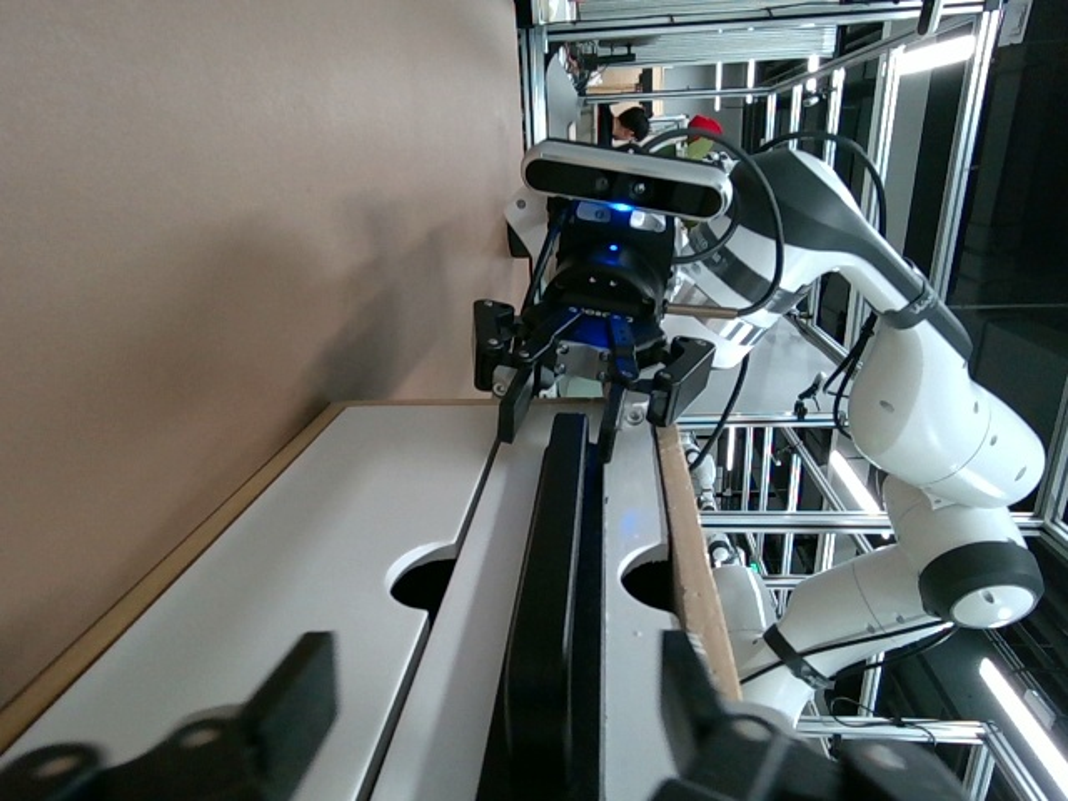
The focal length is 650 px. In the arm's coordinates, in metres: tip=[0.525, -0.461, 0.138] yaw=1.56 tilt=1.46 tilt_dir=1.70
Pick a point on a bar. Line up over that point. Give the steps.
Bar: at (549, 634)
Where the gripper would land: (498, 652)
Gap right in the image: about -0.006 m (measured in the arm's xy plane; from this camera angle, the point appears right of the landing spot)
Gap up in the image: about 0.006 m
Image right, in the arm's axes = (cos(yaw), sin(yaw)) = (cos(1.56), sin(1.56)) = (0.011, 1.000)
Image up, in the arm's axes = (-sin(yaw), cos(yaw)) = (-1.000, 0.011)
Move = gap right * image right + gap up * image up = -0.006 * (0.011, 1.000) + 0.006 * (-1.000, 0.011) = (-0.006, -0.006) m
Goal = tip + move = (0.525, -0.461) + (-0.006, -0.006) = (0.519, -0.467) m
Distance to move = sqrt((-0.006)^2 + (-0.006)^2) = 0.008 m
Lined up before the move (within 0.02 m)? 0.008 < 0.02, so yes
